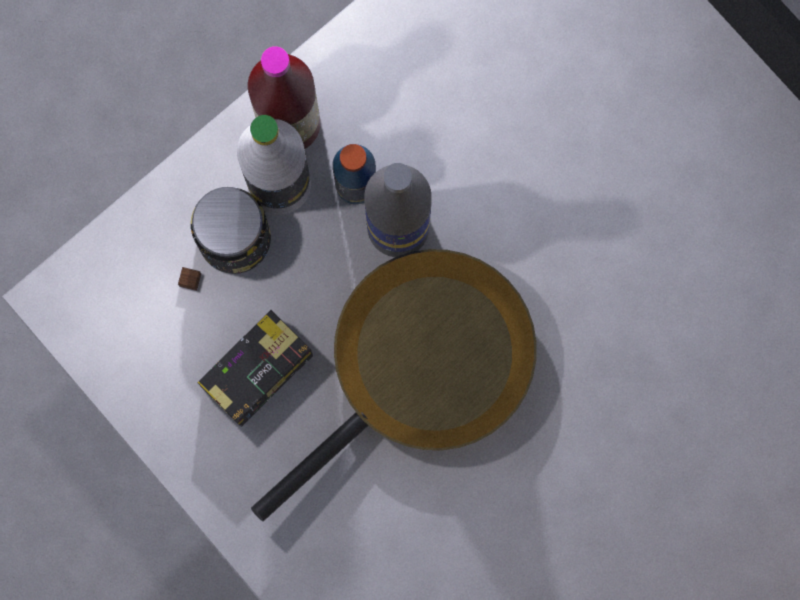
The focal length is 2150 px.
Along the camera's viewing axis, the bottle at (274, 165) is 7.8 feet out.
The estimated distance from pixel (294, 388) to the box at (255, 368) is 0.3 feet.
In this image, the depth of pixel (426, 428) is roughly 8.4 feet.
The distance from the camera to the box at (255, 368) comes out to 8.2 feet.
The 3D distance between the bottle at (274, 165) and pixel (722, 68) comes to 2.0 feet.
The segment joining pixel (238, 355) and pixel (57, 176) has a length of 3.4 feet.
